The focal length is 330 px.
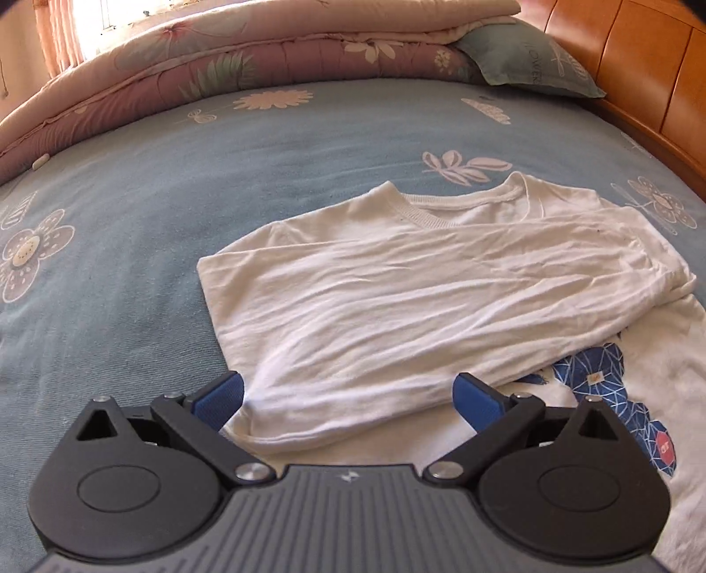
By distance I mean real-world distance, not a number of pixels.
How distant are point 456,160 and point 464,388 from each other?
29.9 centimetres

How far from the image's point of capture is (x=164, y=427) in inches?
2.93

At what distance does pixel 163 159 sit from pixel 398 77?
57.7 cm

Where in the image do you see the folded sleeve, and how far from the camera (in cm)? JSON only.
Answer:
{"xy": [420, 303], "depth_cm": 19.9}

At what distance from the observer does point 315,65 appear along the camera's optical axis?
1.941ft

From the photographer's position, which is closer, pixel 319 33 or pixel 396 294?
pixel 396 294

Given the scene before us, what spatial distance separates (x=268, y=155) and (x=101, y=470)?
36.7 cm

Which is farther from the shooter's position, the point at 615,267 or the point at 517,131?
the point at 517,131

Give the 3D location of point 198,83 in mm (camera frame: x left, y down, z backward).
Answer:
(326, -463, -546)

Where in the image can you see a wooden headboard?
(640,75)

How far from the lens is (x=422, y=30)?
1.999 feet

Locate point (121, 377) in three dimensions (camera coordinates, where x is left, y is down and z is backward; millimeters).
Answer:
(142, 50, -165)

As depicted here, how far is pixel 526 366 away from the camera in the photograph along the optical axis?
16.7cm

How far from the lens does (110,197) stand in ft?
1.012

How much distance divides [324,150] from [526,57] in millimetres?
645

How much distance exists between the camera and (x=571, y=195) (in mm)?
307

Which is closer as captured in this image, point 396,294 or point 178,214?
point 396,294

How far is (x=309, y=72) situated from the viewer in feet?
1.966

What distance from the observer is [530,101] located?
23.72 inches
